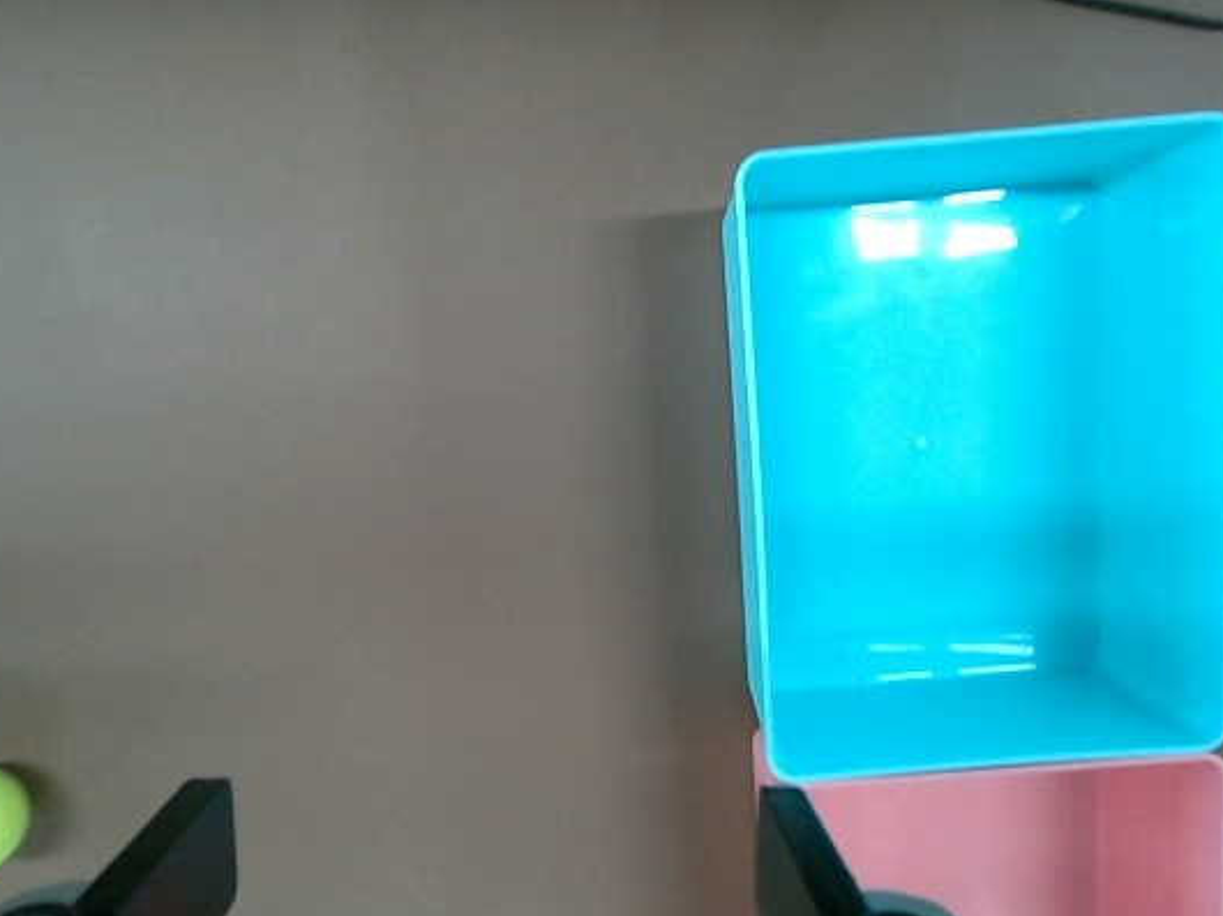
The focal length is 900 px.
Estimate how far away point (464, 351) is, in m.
0.537
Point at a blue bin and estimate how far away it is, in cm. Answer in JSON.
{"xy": [984, 326], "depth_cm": 52.9}
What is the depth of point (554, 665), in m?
0.560
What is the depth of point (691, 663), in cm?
55.8
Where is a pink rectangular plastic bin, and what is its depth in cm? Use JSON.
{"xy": [1092, 852], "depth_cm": 55.9}
